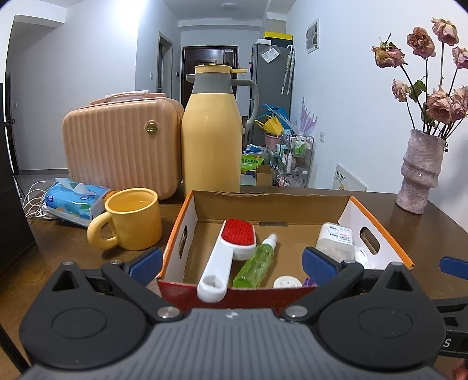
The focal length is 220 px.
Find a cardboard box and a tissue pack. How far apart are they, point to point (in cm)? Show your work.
Cardboard box: pixel (263, 174), depth ~ 215.9 cm
Tissue pack: pixel (75, 202), depth ~ 35.5 cm
Difference across the image ~ 65.7 cm
Depth difference = 215.9 - 35.5 = 180.4 cm
Straight-line distance = sqrt(difference across the image**2 + depth difference**2) = sqrt(65.7**2 + 180.4**2) = 192.0 cm
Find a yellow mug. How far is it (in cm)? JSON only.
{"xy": [135, 215], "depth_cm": 31.6}
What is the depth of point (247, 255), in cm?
28.1
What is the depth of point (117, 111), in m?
0.393
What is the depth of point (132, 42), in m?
1.968
